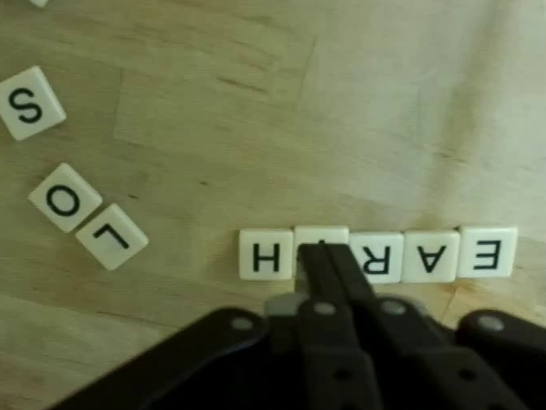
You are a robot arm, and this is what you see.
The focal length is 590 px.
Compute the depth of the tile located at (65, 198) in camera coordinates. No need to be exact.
0.20 meters
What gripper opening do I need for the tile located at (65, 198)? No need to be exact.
0.02 meters
